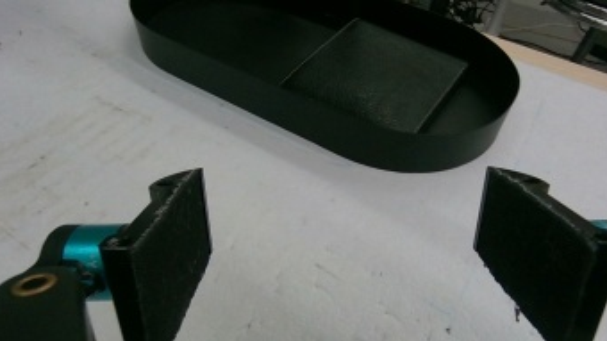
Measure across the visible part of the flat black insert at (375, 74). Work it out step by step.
Actual size: about 9.8 cm
Endpoints: (317, 50), (441, 101)
Size in pixels = sqrt((441 - 317)^2 + (101 - 50)^2) = 134 px
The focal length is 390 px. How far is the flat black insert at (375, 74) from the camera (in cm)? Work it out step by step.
Distance = focal length * actual size / size in pixels = 390 * 9.8 / 134 = 28.5 cm
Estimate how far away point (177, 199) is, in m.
0.09
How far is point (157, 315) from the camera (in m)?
0.08
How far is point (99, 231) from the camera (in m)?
0.09
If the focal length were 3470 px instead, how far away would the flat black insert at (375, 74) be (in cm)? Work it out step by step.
Distance = focal length * actual size / size in pixels = 3470 * 9.8 / 134 = 253.8 cm
